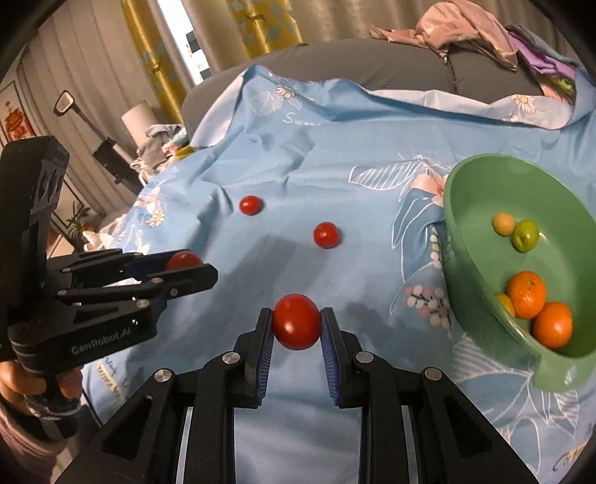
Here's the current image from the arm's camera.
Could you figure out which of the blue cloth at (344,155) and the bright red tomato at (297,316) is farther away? Farther: the blue cloth
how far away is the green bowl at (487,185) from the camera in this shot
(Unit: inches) About 6.5 inches.
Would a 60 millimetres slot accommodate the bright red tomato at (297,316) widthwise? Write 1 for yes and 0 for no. 1
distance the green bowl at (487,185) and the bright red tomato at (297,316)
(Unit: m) 0.226 metres
